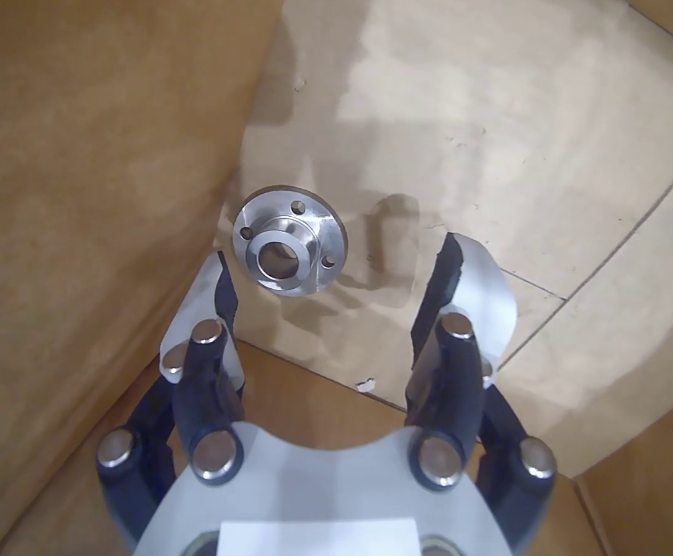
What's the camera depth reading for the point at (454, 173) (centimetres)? 12.6 cm or so.
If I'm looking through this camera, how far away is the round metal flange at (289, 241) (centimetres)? Somewhere near 13.4 cm.
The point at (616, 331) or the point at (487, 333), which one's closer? Closer: the point at (487, 333)
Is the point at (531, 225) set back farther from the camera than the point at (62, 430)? Yep
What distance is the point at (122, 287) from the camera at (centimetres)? Roughly 9.4 cm from the viewpoint.
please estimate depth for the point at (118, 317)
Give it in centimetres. That's 10.0 cm.
